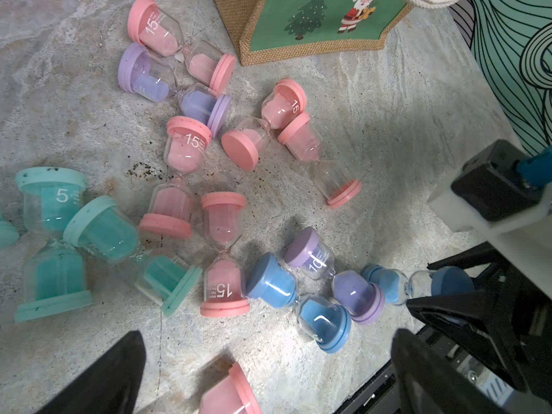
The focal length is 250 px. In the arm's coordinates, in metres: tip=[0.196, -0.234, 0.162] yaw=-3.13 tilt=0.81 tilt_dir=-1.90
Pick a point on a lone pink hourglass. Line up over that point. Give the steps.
Lone pink hourglass: at (228, 393)
Where the gripper would land: (220, 304)
Gap right in the image: about 0.012 m
Gap up in the image: about -0.066 m
Image right, in the arm's axes = (cos(yaw), sin(yaw)) = (cos(-3.13), sin(-3.13)) = (-1.000, -0.012)
Image up, in the arm's axes = (-sin(yaw), cos(yaw)) = (0.012, -1.000)
Move = gap right * image right + gap up * image up = 0.012 * (-1.000, -0.012) + (-0.066) * (0.012, -1.000) = (-0.013, 0.066) m
New position = tip + move = (0.196, -0.234) + (-0.013, 0.066) = (0.183, -0.168) m
Distance to move = sqrt((-0.013)^2 + 0.066^2) = 0.067 m
Lined up before moving (within 0.02 m)? 0.067 >= 0.02, so no
